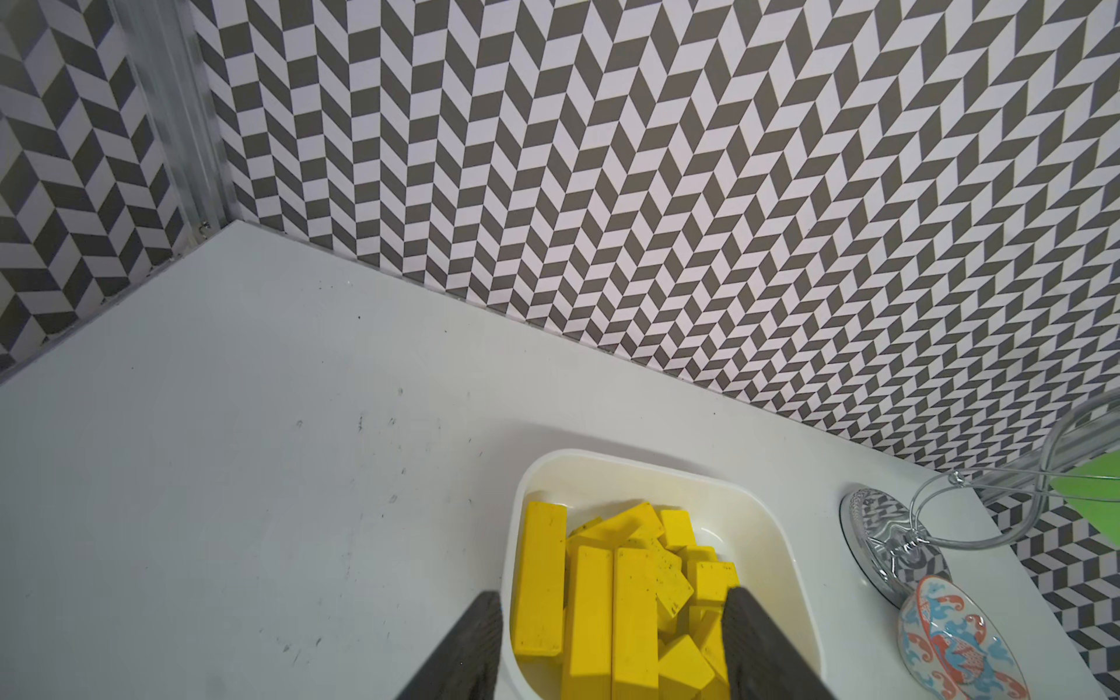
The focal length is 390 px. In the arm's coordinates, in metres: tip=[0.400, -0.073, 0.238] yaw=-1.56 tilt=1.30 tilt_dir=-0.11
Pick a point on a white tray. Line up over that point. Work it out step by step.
White tray: at (637, 466)
Going straight down, the gripper lands: below the image
Gap right in the image ≈ 0.112 m
Gap up in the image ≈ 0.159 m
Image right, in the arm's axes = (cos(yaw), sin(yaw)) = (cos(-1.56), sin(-1.56)) = (0.011, -1.000)
Image up, in the arm's axes = (-sin(yaw), cos(yaw)) = (1.000, 0.011)
Move = gap right × image right + gap up × image up = 0.112 × (0.011, -1.000) + 0.159 × (1.000, 0.011) = (0.160, -0.110) m
Target = tip + move = (0.400, -0.073) + (0.160, -0.110) = (0.560, -0.183) m
Distance to move = √(0.160² + (-0.110)²) = 0.194 m
Lined up before moving (within 0.02 m)? 0.194 ≥ 0.02, so no
